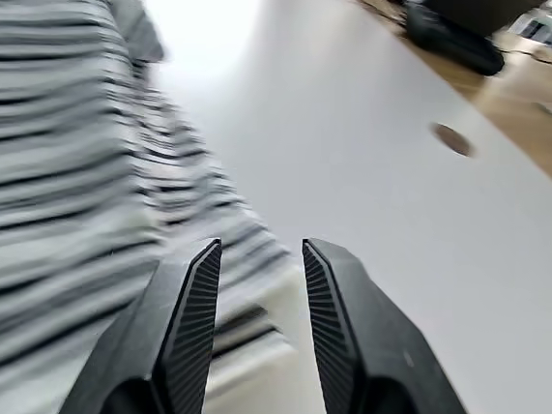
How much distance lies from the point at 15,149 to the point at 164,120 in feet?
0.28

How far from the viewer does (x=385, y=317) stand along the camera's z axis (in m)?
0.06

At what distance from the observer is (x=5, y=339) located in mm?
94

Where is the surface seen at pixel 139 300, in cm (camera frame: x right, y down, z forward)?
(-3.1, 2.1, 6.4)

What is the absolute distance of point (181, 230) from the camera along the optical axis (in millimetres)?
145

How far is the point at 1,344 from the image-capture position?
0.305ft

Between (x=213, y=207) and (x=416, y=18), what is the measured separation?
57.4cm

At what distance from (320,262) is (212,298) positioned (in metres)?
0.03

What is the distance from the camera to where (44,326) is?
101 millimetres

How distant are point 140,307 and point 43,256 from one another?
0.08 m

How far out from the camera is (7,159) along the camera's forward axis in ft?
0.44

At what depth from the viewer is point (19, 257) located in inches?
4.31

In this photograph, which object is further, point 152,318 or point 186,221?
point 186,221

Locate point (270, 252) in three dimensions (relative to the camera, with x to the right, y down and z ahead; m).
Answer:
(-0.003, 0.023, 0.148)

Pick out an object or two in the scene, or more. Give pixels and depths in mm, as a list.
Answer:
- T-shirt (46,171): 137 mm

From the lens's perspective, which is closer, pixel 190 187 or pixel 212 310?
pixel 212 310

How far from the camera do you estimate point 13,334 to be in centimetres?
9.6

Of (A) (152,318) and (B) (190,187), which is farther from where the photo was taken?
(B) (190,187)
